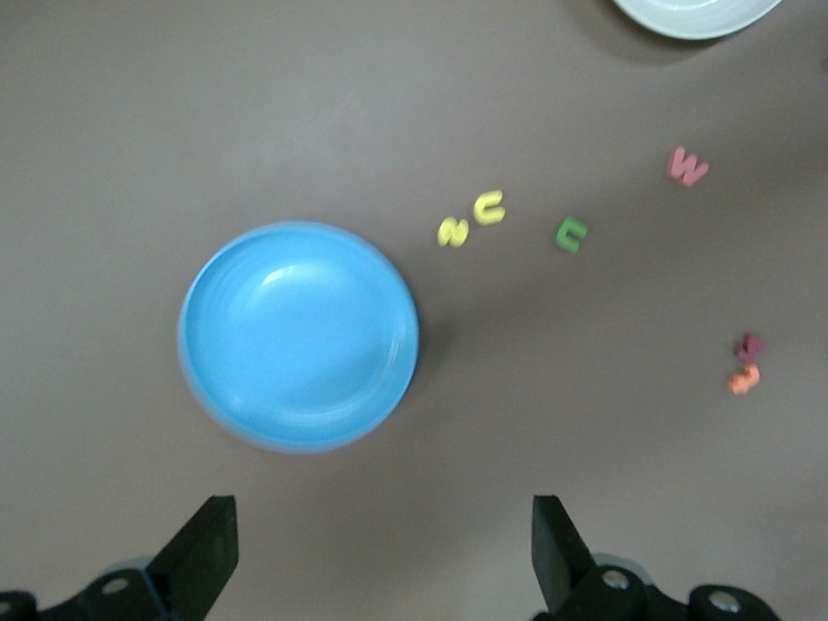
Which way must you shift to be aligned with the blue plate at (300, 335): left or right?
Left.
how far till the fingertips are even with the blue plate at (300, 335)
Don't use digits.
Twenty-eight centimetres.
